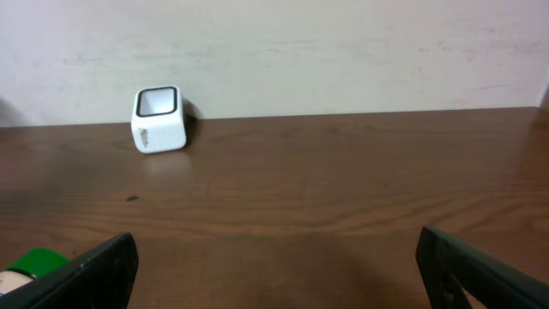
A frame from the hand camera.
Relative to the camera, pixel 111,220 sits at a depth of 36 centimetres.
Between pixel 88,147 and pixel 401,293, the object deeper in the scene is pixel 88,147.
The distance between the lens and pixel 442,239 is 8 centimetres.
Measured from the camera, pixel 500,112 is 57 centimetres away.
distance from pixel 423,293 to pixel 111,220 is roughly 36 centimetres
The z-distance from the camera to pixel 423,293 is 25 centimetres.
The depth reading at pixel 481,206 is 34 centimetres.
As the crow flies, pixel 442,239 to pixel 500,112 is 65 centimetres.
